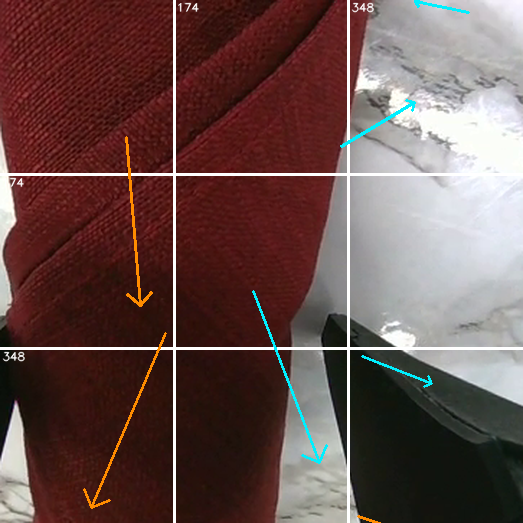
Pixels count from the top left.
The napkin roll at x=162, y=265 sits 10.3 cm from the camera.
